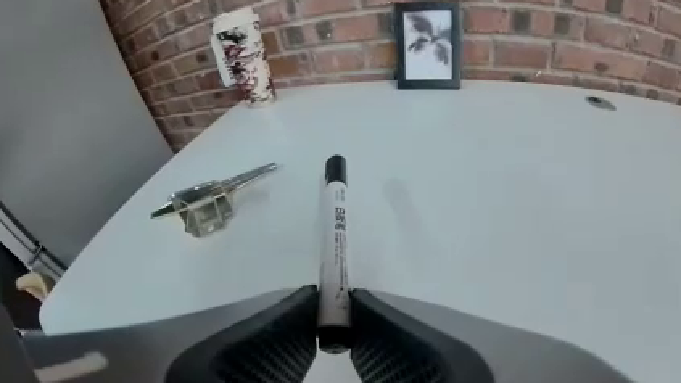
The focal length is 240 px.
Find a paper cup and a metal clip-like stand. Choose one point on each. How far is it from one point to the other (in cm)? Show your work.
Paper cup: pixel (240, 55), depth: about 39.2 cm
Metal clip-like stand: pixel (213, 198), depth: about 23.4 cm
Gap in the image plane: about 24.0 cm
Depth gap = 39.2 - 23.4 = 15.8 cm
Total distance = sqrt(gap in the image plane^2 + depth gap^2) = sqrt(24.0^2 + 15.8^2) = 28.7 cm
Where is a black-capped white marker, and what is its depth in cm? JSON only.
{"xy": [332, 237], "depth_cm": 12.7}
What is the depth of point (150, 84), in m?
0.649
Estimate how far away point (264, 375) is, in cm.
7.1
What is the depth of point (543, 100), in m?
0.313
